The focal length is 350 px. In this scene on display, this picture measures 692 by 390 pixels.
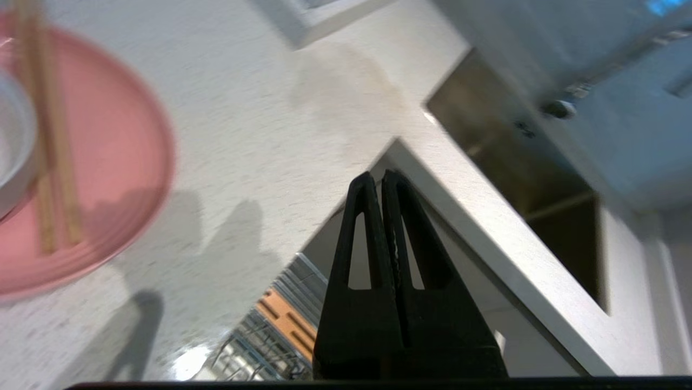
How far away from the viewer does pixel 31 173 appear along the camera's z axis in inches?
8.70

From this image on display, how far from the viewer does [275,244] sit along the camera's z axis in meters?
0.303

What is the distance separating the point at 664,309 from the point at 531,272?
46.1cm

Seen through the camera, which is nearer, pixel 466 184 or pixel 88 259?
pixel 88 259

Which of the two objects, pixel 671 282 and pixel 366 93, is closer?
pixel 366 93

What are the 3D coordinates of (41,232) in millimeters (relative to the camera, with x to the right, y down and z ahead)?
(-184, 20, 213)

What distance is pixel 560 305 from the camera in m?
0.497

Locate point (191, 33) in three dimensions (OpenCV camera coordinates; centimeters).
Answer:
(-14.5, -15.7, 33.2)

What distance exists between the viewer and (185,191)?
27.3 centimetres

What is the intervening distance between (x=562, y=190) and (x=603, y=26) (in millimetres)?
410

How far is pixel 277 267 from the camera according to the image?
29.5 cm

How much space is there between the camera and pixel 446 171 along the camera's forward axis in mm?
481

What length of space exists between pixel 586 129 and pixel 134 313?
1.086 meters

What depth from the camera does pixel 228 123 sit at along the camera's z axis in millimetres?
325

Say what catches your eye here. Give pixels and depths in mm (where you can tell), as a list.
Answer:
- bowl (13, 141)
- pink plate (107, 162): 250 mm

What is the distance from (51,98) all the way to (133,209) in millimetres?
97

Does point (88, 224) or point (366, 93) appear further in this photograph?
point (366, 93)

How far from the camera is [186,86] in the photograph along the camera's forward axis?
311mm
